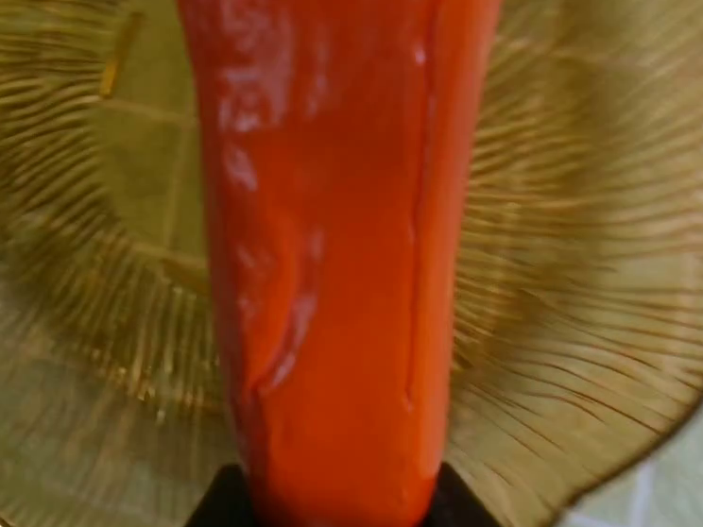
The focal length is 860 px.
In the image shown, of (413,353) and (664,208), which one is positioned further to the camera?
(664,208)

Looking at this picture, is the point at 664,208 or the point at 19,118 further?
the point at 19,118

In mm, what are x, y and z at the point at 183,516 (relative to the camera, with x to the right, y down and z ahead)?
(-44, 67, 222)

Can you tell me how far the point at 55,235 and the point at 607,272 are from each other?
0.154m

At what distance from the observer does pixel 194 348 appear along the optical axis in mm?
244

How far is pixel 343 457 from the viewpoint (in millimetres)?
84

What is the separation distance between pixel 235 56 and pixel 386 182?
16 millimetres

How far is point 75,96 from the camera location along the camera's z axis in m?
0.249

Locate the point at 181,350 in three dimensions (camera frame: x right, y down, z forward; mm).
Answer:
(-49, 25, 244)

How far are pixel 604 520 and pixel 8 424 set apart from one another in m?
0.162

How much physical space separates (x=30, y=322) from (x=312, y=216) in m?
0.193

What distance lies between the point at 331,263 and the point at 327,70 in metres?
0.017

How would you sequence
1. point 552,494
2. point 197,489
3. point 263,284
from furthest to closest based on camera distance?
point 197,489 → point 552,494 → point 263,284

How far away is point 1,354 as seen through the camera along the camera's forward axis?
23.8cm

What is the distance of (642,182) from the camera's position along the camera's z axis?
22.1 centimetres

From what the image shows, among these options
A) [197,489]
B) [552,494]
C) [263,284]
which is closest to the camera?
[263,284]

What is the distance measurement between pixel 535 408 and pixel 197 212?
10.8 cm

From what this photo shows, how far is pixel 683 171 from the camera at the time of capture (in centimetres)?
21.4

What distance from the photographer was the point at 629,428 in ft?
0.655

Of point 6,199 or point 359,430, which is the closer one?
point 359,430

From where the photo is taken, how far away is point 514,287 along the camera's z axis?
231mm

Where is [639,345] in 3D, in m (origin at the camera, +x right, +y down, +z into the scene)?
(0.069, 0.020, 0.209)

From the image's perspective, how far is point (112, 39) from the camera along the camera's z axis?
0.816 feet
